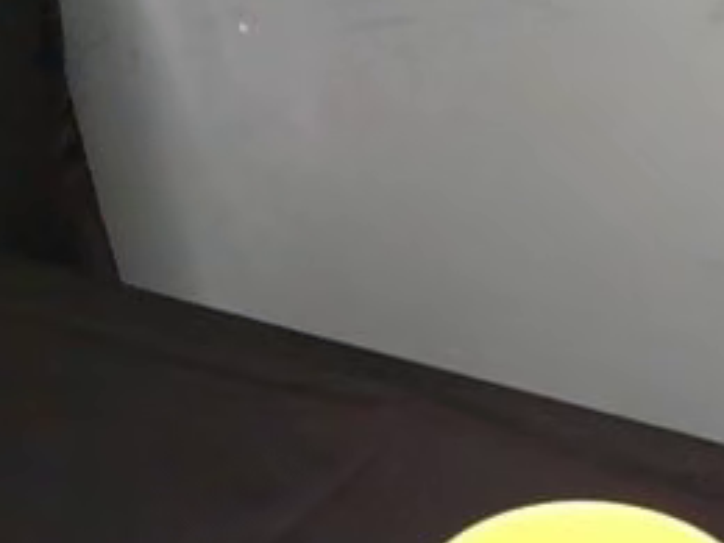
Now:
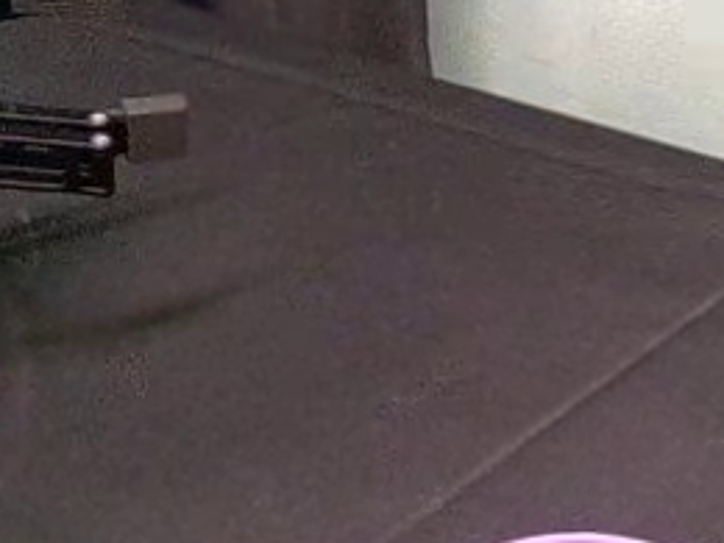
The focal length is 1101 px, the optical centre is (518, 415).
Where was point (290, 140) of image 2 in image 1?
out of view
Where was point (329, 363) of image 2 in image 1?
out of view
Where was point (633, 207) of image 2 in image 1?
[251, 405]
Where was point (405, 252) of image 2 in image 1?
[16, 489]
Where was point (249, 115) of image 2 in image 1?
out of view
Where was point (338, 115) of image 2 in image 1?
out of view
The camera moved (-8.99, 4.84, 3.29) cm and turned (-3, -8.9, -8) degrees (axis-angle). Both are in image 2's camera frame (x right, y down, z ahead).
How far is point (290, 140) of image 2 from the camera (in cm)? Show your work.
In image 1: out of view, so can't triangulate
Depth ≈ 54.5 cm
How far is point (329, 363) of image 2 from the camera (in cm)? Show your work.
In image 1: out of view, so can't triangulate
Depth ≈ 37.5 cm
